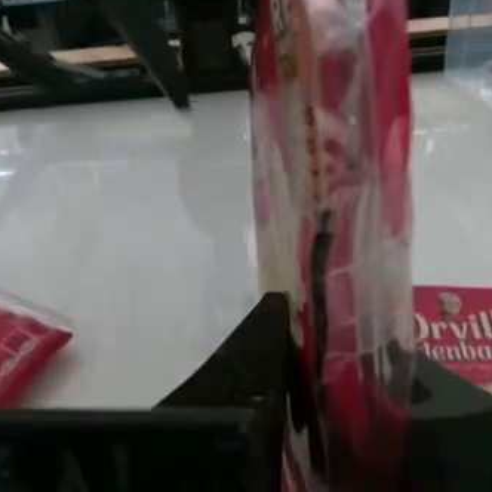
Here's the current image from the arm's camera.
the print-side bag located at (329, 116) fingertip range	2.3 in
